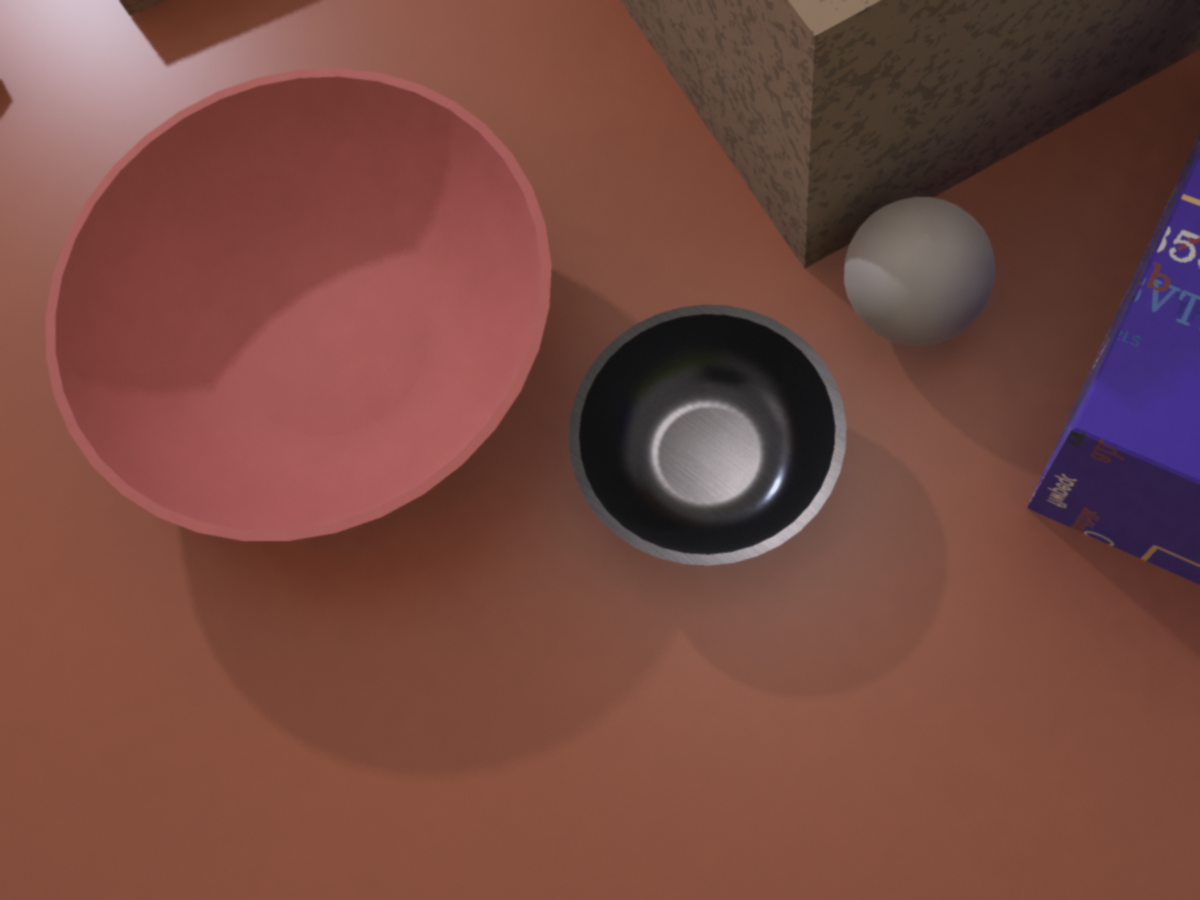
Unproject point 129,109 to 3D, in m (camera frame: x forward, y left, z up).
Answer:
(0.491, 0.162, 0.117)

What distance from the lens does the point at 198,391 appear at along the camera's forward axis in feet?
1.456

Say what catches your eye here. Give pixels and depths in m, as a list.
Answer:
- bowl (707, 434): 0.423 m

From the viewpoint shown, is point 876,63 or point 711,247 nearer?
point 876,63

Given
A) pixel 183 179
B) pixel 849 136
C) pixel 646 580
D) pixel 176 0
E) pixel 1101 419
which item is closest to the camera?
pixel 1101 419

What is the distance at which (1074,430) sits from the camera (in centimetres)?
34.7

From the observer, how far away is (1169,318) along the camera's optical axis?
35.3 centimetres

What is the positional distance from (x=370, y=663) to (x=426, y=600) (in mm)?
24

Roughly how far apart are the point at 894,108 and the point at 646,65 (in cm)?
11.8

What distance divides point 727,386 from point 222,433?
0.508 ft

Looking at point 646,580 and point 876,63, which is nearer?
point 876,63

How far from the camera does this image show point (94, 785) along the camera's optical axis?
16.29 inches

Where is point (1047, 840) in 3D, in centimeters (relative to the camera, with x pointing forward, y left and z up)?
(37.9, -11.9, -10.4)

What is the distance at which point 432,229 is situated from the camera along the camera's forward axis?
45.0 cm

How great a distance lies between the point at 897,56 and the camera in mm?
357

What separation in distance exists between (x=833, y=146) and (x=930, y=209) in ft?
0.123

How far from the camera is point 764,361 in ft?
1.375

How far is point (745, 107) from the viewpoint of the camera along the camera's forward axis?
1.347 feet
